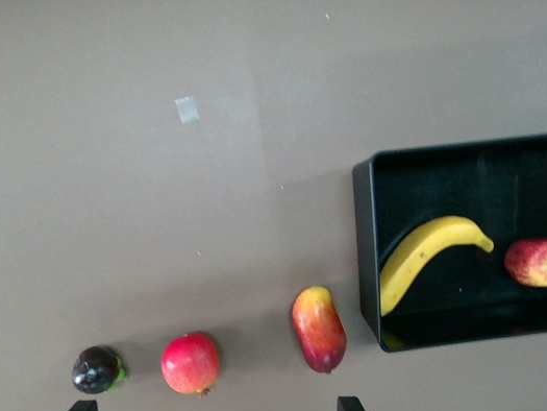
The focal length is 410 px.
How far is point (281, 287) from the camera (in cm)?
57.2
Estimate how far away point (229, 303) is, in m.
0.572
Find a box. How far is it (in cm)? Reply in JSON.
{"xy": [512, 185], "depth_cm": 56.1}
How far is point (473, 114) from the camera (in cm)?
54.1
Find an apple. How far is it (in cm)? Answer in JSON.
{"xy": [536, 261], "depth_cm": 51.7}
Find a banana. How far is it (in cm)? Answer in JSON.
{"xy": [441, 234], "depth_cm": 52.8}
